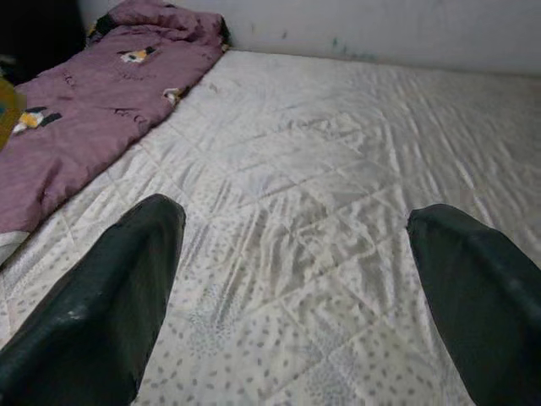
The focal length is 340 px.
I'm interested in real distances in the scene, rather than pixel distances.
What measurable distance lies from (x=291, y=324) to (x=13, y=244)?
42.3 centimetres

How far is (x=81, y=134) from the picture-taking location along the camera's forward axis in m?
0.730

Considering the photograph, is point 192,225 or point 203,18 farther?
point 203,18

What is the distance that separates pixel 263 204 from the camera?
615mm

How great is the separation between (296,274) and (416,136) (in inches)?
20.77

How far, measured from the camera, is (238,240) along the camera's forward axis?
547 mm

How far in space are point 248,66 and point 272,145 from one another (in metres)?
0.518

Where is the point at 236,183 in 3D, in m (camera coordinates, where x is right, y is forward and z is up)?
(-0.069, 0.658, 0.031)

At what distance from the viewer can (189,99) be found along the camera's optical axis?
0.944m

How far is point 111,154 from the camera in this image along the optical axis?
27.57 inches

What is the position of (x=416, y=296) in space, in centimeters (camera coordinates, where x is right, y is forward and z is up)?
(20.1, 47.8, -13.5)

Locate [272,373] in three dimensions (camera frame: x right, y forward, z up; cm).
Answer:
(0.0, 39.0, -19.8)

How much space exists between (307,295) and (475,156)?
1.834ft

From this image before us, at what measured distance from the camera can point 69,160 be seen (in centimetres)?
65.4

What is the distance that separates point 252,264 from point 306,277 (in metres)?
0.082

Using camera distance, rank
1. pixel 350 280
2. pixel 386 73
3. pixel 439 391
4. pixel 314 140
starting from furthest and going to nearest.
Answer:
pixel 386 73, pixel 314 140, pixel 350 280, pixel 439 391

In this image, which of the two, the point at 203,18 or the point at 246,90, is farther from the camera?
the point at 203,18

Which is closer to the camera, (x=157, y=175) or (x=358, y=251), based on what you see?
(x=358, y=251)

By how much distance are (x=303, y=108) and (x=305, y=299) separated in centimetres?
59.4

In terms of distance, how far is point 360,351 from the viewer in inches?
16.30

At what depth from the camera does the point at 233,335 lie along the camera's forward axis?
0.425 meters

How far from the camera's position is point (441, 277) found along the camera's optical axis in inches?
3.37

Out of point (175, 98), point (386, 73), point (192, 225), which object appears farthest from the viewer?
point (386, 73)
